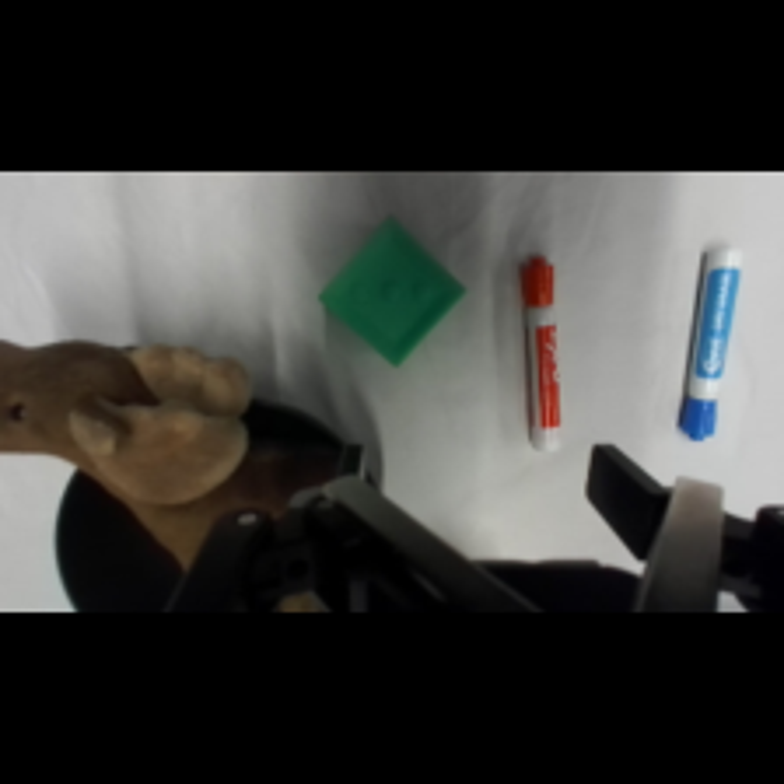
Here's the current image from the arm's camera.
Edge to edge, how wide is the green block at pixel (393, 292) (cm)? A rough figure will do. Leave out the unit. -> 5
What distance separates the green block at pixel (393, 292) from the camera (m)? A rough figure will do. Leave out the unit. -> 0.22
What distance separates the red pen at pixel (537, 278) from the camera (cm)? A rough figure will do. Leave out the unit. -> 27
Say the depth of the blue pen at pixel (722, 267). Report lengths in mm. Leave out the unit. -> 276
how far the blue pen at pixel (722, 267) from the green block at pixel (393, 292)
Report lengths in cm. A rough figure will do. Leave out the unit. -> 22
